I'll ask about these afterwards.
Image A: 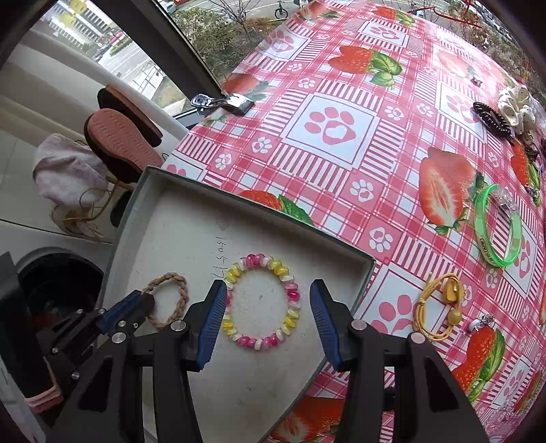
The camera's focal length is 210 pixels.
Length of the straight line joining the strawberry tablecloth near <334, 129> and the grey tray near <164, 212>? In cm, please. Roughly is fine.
19
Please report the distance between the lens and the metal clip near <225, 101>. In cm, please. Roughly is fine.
20
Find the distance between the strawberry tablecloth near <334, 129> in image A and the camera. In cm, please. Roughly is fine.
17
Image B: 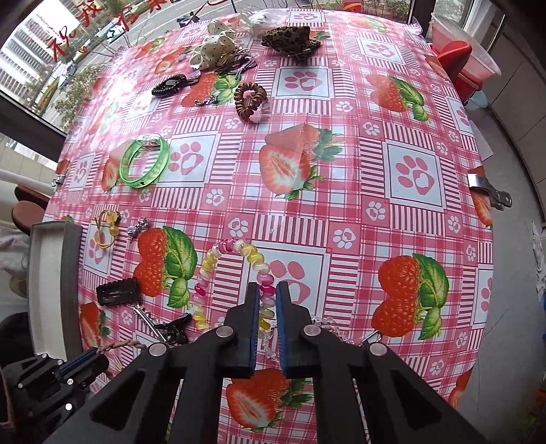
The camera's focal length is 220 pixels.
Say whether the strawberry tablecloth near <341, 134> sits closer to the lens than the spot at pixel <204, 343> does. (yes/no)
No.
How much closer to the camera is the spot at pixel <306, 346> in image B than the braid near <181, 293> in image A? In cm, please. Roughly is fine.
10
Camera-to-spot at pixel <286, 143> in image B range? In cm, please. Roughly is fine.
22
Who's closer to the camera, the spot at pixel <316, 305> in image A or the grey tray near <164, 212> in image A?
spot at pixel <316, 305> in image A
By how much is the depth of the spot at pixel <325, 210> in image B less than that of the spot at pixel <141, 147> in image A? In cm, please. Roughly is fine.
18
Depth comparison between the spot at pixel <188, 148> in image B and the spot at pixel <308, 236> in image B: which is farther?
spot at pixel <188, 148> in image B
